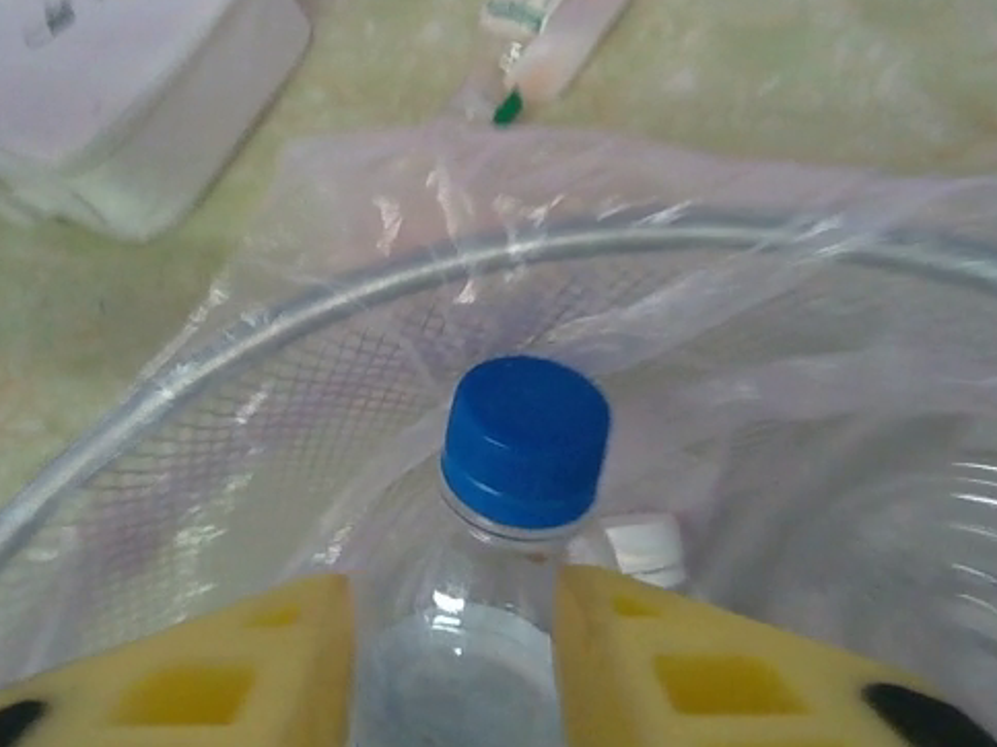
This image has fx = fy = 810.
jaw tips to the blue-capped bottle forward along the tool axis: 4.8 cm
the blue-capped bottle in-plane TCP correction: Right 0.2 cm, down 8.0 cm
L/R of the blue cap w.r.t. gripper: Right
